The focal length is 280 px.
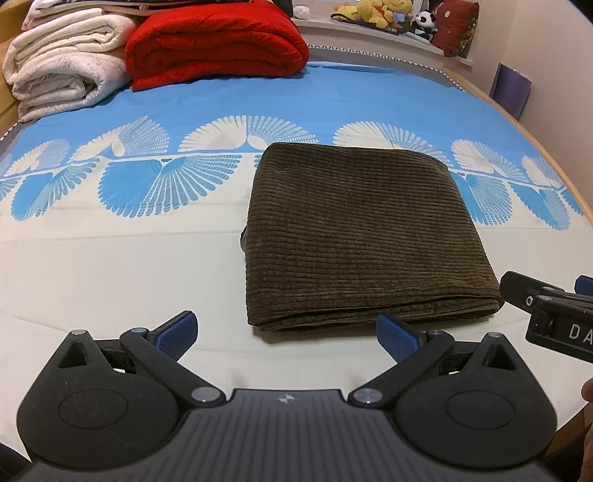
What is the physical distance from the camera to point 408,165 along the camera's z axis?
377 mm

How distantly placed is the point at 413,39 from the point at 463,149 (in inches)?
38.47

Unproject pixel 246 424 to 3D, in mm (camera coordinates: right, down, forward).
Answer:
(-9, 38, 50)

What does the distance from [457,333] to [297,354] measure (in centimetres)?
19.9

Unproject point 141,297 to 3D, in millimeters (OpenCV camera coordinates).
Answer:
(-181, 61, 303)

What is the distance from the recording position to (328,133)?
1.795 ft

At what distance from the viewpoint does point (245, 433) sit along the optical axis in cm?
4.8

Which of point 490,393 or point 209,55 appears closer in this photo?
point 490,393

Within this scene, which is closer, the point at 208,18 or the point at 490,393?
the point at 490,393

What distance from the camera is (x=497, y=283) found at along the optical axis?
11.09 inches

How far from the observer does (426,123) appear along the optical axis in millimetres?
636

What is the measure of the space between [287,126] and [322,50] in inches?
31.80

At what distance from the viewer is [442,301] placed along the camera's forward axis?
259 mm

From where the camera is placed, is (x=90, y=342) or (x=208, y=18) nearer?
(x=90, y=342)

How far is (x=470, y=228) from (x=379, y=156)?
17.4cm

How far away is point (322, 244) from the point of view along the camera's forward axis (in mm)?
292

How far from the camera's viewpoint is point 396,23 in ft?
3.425

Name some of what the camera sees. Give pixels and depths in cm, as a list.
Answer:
- bed (111, 267): 32.4 cm
